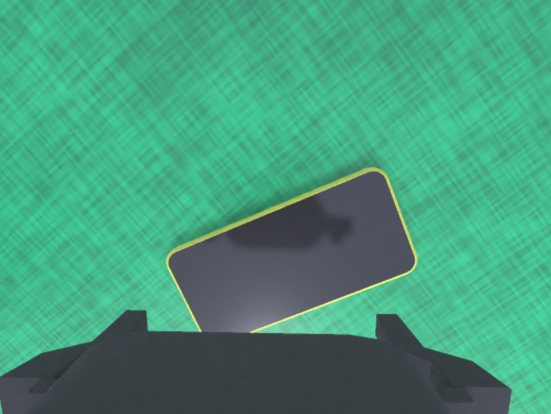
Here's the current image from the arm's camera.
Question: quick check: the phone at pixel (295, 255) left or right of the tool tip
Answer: From what I can see, right.

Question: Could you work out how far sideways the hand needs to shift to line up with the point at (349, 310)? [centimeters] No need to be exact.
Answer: 6cm right.

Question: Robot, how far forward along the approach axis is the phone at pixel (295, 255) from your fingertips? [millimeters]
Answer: 72mm ahead.

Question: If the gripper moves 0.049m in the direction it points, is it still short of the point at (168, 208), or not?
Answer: Yes.

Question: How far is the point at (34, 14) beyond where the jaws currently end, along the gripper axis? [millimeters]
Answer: Roughly 81mm ahead of the tips.

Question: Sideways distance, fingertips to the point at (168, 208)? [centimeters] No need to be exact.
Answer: 7cm left, roughly.

